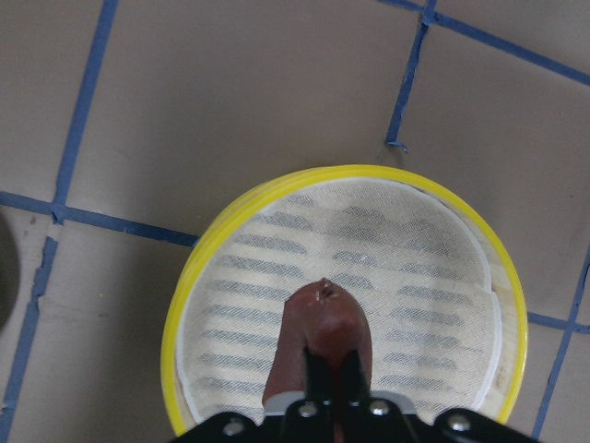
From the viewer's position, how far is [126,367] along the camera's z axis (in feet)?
1.124

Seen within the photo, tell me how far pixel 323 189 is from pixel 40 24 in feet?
0.774

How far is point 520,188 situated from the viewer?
1.319ft

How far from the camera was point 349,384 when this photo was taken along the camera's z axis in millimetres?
132

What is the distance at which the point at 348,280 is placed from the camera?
0.318 meters

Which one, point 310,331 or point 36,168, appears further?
point 36,168

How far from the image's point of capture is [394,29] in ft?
1.184

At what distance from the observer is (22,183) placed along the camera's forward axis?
314mm

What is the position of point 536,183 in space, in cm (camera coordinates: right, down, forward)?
(22.6, -3.8, 40.5)

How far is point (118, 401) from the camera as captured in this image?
34.4 cm

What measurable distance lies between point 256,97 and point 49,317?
0.769 feet

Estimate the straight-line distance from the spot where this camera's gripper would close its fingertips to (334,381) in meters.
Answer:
0.021

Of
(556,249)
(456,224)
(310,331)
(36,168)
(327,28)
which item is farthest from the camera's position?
(556,249)

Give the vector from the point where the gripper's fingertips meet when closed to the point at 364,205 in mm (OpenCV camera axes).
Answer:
(35, -70, 141)

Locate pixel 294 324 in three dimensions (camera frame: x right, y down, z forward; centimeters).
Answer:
(-0.1, 3.7, 15.7)

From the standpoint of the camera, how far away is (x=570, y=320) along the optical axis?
430 millimetres

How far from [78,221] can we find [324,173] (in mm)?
190

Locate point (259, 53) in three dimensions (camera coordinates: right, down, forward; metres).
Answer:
(-0.030, -0.135, 0.340)

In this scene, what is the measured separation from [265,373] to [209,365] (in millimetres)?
44

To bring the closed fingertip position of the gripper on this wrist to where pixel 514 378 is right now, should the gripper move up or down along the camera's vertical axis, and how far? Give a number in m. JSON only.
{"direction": "down", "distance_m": 0.048}

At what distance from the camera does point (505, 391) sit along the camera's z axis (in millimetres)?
291

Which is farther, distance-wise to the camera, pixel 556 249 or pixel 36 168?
pixel 556 249

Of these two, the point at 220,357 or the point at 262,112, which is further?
the point at 262,112

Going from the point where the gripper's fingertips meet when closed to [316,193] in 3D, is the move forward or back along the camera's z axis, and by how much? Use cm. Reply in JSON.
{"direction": "forward", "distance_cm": 14.5}

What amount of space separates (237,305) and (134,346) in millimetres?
94

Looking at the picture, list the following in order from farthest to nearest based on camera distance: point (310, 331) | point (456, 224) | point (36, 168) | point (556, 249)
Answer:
point (556, 249), point (36, 168), point (456, 224), point (310, 331)

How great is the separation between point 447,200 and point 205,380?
21.3cm
